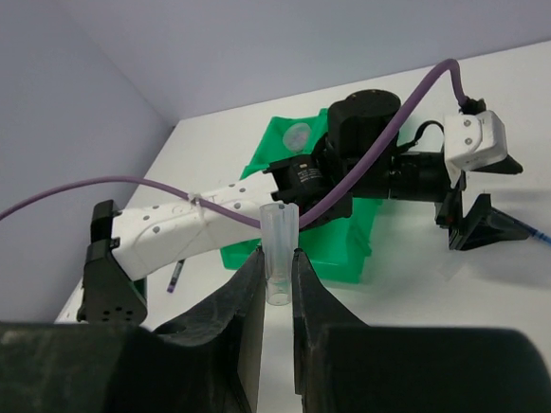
Q: What distance is there between the surface at (55, 283) and the surface at (312, 323)?
A) 97.2 centimetres B) 59.7 centimetres C) 158.1 centimetres
A: A
Q: What distance is there between the surface at (39, 248) and the surface at (306, 301)?
A) 94.1 centimetres B) 311.5 centimetres C) 171.3 centimetres
A: A
Q: What distance is there between the surface at (490, 235) and the surface at (27, 227)?
A) 21.7 centimetres B) 44.3 centimetres C) 90.3 centimetres D) 10.7 centimetres
A: C
Q: Depth reading at the surface at (306, 301)?
A) 1.9 centimetres B) 4.1 centimetres C) 9.1 centimetres D) 0.9 centimetres
A: C
Q: Does the surface at (266, 136) appear deeper in the image than the surface at (39, 248)?
A) Yes B) No
A: B
Q: closer to camera: the surface at (312, 323) or the surface at (27, 227)?
A) the surface at (312, 323) B) the surface at (27, 227)
A: A
Q: Looking at this photo, would you say the surface at (490, 235) is nearer to the camera than the surface at (55, 283)?
A) Yes B) No
A: A
